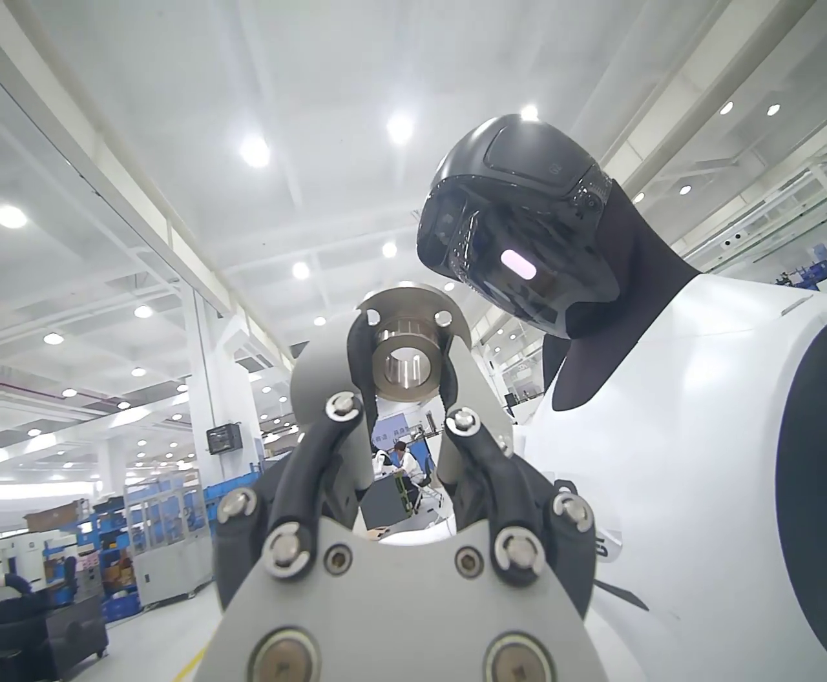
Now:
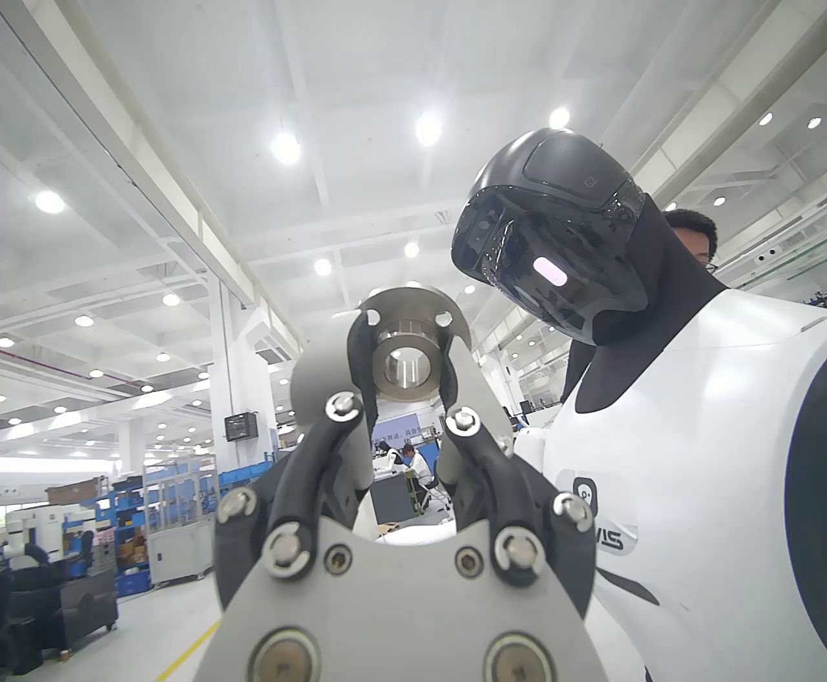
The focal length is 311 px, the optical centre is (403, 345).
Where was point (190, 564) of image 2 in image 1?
[180, 583]
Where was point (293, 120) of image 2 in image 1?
[261, 122]
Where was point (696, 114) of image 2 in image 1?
[661, 106]
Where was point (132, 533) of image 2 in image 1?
[118, 556]
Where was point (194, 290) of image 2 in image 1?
[167, 301]
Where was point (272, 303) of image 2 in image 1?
[250, 310]
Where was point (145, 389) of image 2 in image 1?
[121, 405]
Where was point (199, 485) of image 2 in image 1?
[183, 502]
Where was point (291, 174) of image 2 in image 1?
[262, 177]
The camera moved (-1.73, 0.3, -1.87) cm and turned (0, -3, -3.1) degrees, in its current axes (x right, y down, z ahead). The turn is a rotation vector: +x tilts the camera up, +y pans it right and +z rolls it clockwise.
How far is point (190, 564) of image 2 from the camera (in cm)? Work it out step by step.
In image 1: (180, 583)
Lens distortion: too large to triangulate
Estimated depth ≈ 478.1 cm
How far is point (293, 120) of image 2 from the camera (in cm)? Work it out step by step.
In image 1: (261, 122)
Lens distortion: too large to triangulate
Estimated depth ≈ 414.8 cm
